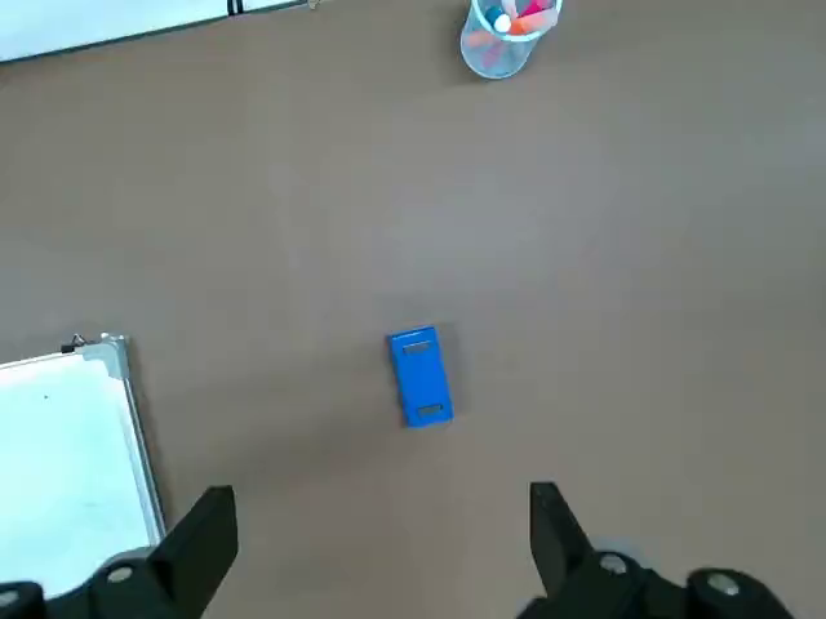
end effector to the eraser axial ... 39.8 centimetres
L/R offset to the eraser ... right by 1.4 centimetres
